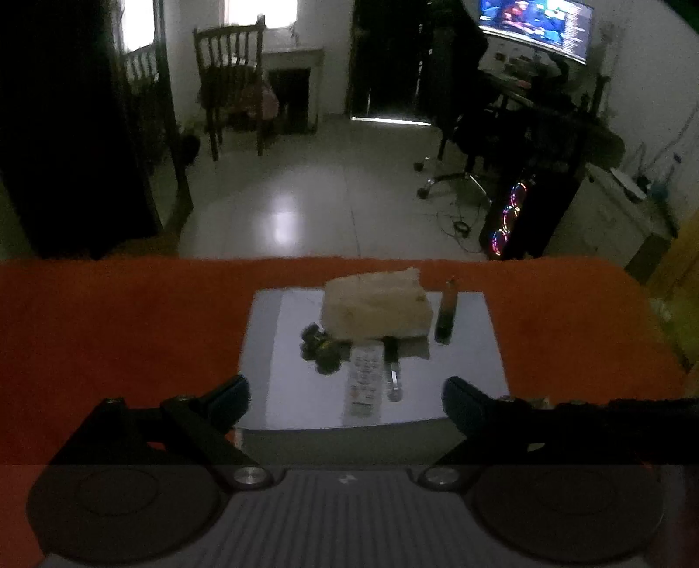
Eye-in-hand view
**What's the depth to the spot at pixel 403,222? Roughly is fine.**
Maybe 152 cm.

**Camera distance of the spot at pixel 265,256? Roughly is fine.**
The camera is 132 cm from the spot at pixel 265,256.

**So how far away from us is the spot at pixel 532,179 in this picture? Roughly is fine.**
Somewhere near 99 cm.

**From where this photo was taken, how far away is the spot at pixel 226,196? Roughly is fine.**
Maybe 160 cm.

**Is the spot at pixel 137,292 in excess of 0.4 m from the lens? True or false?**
True

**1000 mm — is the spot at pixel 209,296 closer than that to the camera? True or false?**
True

